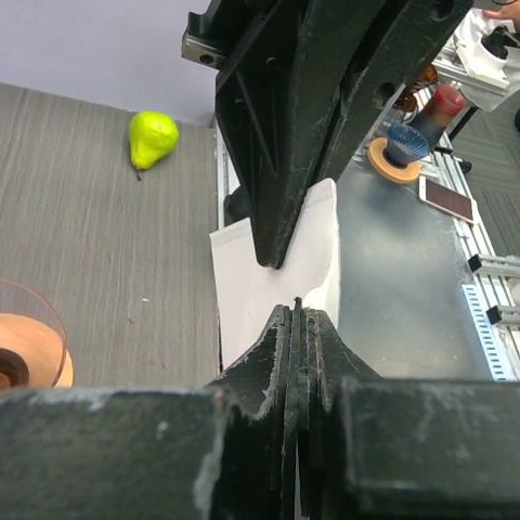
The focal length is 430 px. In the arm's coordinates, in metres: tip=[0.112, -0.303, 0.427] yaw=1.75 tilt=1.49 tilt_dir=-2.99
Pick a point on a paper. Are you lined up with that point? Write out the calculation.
Paper: at (249, 287)
Where the gripper would land, going straight down: (170, 478)
Error right in the image ≈ -0.009 m (measured parallel to the ground, though from here the point appears right of the landing spot)
Error up in the image ≈ 0.033 m
Image right, in the arm's axes = (cos(yaw), sin(yaw)) = (cos(1.75), sin(1.75)) = (-0.178, 0.984)
Image up, in the arm's axes = (-sin(yaw), cos(yaw)) = (-0.984, -0.178)
Move = error right × image right + error up × image up = -0.009 × (-0.178, 0.984) + 0.033 × (-0.984, -0.178) = (-0.031, -0.015) m
Target = tip + move = (0.112, -0.303) + (-0.031, -0.015) = (0.081, -0.318) m
Length of the move = √((-0.031)² + (-0.015)²) = 0.034 m
Lined up (within 0.02 m)? 0.034 ≥ 0.02, so no
